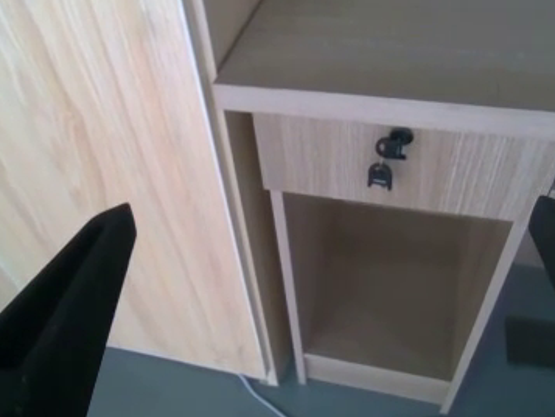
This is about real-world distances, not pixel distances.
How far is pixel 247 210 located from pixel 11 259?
42.3 centimetres

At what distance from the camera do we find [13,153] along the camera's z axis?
23.40 inches

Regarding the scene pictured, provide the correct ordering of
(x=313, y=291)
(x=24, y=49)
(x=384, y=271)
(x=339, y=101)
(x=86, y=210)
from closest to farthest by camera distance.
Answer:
(x=339, y=101), (x=24, y=49), (x=86, y=210), (x=313, y=291), (x=384, y=271)

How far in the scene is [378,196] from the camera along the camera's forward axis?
0.522m

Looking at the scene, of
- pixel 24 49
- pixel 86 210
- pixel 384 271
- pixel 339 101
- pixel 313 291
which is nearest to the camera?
pixel 339 101

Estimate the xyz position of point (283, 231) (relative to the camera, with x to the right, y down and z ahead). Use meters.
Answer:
(0.008, 0.028, 0.619)

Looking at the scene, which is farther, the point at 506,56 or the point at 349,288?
the point at 349,288

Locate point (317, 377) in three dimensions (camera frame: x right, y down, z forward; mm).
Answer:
(74, 310, 919)

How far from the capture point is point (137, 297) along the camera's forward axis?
2.520ft

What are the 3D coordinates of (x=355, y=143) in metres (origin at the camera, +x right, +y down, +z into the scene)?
(0.073, -0.059, 0.481)

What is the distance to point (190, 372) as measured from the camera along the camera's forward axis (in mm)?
955

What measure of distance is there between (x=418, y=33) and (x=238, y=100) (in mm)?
184

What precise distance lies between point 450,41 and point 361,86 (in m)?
0.107

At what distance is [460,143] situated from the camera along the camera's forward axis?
0.455 metres

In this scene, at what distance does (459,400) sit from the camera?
892 mm

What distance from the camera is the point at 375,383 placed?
0.884m

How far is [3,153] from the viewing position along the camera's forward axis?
59.8cm

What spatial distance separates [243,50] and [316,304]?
51.7 centimetres

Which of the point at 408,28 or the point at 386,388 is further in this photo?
the point at 386,388

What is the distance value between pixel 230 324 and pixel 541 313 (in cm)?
62.6

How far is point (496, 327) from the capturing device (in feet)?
3.183

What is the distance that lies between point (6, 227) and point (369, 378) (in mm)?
621

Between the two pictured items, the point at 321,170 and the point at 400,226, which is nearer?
the point at 321,170
